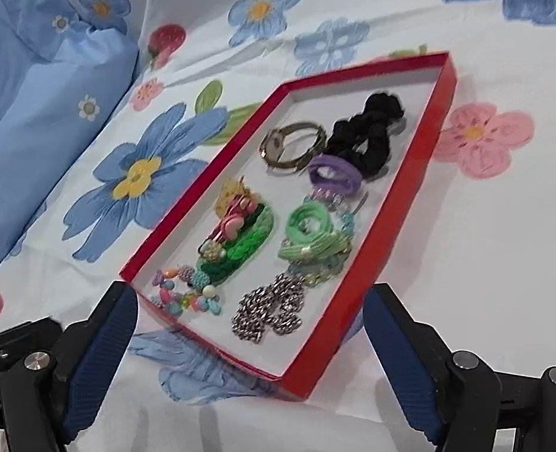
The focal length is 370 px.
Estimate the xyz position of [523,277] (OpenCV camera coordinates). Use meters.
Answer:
(0.125, 0.029, 0.155)

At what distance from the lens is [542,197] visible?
173 millimetres

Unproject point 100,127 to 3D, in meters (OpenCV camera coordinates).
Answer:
(-0.347, -0.188, 0.637)

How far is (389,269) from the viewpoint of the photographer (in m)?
0.20

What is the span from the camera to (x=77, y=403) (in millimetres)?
67

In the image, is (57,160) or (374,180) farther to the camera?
(57,160)

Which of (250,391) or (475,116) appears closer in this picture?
(250,391)

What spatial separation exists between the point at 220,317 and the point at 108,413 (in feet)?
0.33

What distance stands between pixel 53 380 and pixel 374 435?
0.390ft

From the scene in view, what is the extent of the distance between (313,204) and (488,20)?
28.0 centimetres

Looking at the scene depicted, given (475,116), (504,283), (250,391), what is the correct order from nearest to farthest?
(504,283)
(250,391)
(475,116)

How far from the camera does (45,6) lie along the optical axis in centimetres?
63.4

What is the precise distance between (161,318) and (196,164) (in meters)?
0.19

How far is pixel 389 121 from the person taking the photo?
10.87 inches

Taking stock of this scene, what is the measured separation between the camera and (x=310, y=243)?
0.705ft

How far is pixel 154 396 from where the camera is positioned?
0.583ft

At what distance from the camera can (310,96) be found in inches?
15.28
